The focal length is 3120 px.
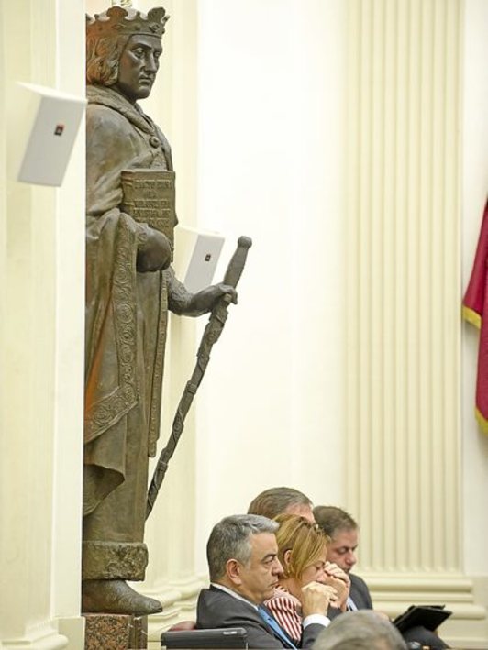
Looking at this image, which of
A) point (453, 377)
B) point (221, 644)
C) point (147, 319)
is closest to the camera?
point (221, 644)

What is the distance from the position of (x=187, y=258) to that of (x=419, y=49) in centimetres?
547

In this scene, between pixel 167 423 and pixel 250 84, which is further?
pixel 250 84

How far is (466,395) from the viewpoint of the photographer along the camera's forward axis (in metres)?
20.2

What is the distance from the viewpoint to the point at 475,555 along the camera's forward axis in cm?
2006

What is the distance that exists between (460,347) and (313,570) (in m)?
7.01

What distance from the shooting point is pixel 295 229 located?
20.5 meters

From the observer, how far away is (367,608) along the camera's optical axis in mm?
16084

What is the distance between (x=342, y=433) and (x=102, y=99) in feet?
25.1

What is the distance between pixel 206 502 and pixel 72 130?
8.71 m

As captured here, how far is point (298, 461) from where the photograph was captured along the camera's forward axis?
20.3 meters

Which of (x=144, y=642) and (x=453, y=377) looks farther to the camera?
(x=453, y=377)

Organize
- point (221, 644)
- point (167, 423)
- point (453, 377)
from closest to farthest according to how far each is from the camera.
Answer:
point (221, 644) → point (167, 423) → point (453, 377)

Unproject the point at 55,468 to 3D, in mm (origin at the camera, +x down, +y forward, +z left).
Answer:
(530, 11568, 698)

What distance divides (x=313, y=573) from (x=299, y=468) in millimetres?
7060

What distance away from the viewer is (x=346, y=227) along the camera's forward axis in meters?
20.5

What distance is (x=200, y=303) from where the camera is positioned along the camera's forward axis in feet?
46.3

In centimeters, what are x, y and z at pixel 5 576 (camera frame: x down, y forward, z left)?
(86, 1073, 82)

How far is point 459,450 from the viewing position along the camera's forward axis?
20047mm

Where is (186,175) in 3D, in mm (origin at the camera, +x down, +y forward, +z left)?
(-867, 18120, 333)

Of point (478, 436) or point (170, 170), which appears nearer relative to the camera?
point (170, 170)

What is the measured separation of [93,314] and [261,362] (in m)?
7.58

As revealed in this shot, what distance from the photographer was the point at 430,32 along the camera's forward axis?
20362 mm
